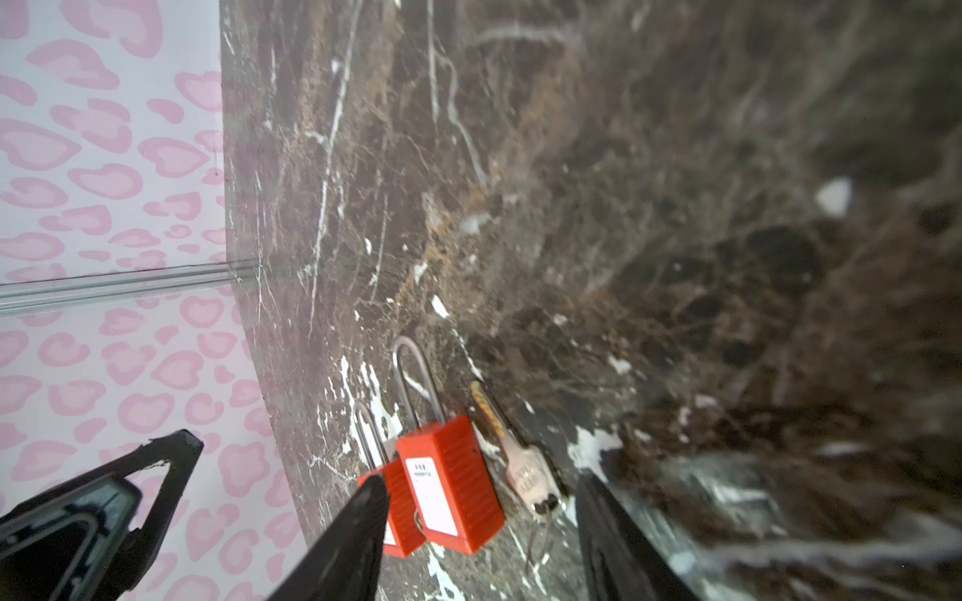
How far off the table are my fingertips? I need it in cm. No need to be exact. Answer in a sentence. To bring its tips level with the table, the hand must descend 3cm.
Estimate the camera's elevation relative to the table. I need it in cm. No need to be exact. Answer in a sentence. The camera is 8cm above the table.
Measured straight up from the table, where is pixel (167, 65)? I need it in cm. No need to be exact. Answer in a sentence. Pixel (167, 65) is 4cm above the table.
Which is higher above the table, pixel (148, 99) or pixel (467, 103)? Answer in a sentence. Of pixel (148, 99) and pixel (467, 103), pixel (148, 99) is higher.
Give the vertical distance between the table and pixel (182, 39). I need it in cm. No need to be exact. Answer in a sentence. Measured up from the table, pixel (182, 39) is at 3cm.
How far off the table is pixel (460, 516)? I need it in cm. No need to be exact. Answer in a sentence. Pixel (460, 516) is 2cm above the table.
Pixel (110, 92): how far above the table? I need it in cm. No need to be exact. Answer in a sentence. Relative to the table, the height of pixel (110, 92) is 10cm.
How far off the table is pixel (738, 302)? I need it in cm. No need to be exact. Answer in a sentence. Pixel (738, 302) is 0cm above the table.
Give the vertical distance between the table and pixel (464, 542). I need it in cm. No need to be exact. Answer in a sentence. Pixel (464, 542) is 2cm above the table.
